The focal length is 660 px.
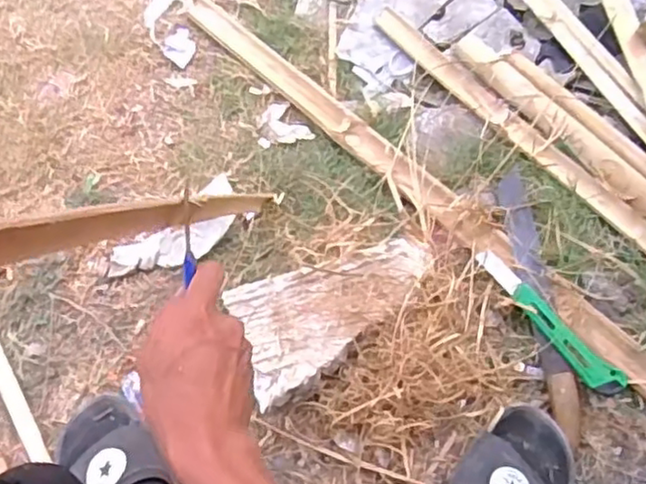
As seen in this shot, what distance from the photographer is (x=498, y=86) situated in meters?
0.82

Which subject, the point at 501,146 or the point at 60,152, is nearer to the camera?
the point at 501,146

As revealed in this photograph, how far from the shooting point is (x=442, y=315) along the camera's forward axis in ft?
2.32

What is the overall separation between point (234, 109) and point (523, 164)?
0.37m

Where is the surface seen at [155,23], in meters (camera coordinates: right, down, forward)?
(-0.232, -0.305, 0.937)

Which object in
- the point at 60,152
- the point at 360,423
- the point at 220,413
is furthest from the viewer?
the point at 60,152

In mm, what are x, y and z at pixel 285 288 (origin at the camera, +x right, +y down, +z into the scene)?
(-39, 49, 702)

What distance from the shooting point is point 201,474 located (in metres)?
0.38

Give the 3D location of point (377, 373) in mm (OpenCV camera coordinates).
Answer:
(55, 134, 673)

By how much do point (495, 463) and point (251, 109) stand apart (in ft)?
1.71

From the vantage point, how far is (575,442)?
2.128 feet

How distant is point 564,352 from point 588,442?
93mm

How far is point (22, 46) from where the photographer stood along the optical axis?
36.86 inches

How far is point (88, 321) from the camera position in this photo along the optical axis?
785 mm

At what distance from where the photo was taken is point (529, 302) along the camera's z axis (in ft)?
2.28

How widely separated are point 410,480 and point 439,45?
0.54 meters

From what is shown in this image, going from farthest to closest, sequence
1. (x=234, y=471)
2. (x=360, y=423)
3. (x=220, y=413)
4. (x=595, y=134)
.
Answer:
(x=595, y=134)
(x=360, y=423)
(x=220, y=413)
(x=234, y=471)

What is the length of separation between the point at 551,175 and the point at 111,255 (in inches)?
20.61

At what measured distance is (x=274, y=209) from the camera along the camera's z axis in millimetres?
788

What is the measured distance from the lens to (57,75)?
2.991 feet

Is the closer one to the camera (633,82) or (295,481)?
(295,481)

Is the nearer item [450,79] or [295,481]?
[295,481]

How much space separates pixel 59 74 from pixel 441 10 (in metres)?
0.52
